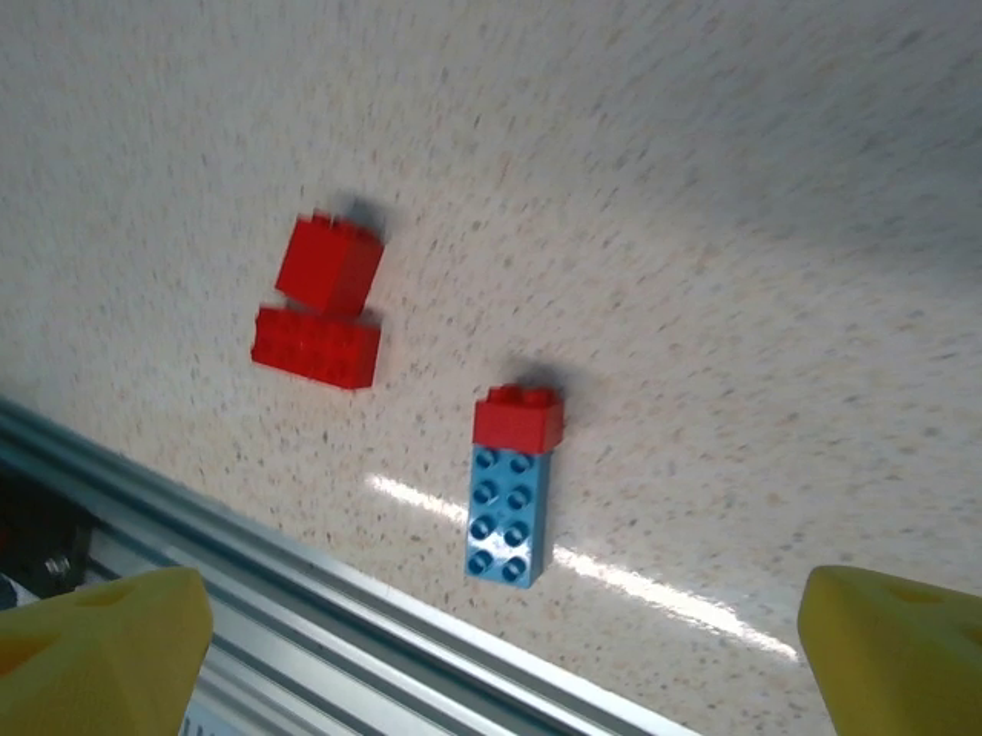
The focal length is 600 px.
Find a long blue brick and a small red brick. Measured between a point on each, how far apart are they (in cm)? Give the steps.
Long blue brick: at (508, 514), depth ≈ 26.5 cm
Small red brick: at (520, 417), depth ≈ 24.8 cm
Gap across the image ≈ 4.4 cm
Depth gap = 26.5 − 24.8 = 1.7 cm
Straight-line distance = √(gap across the image² + depth gap²) = √(4.4² + 1.7²) = 4.7 cm
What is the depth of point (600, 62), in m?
0.259
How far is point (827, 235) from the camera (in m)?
0.230
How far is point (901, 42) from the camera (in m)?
0.218
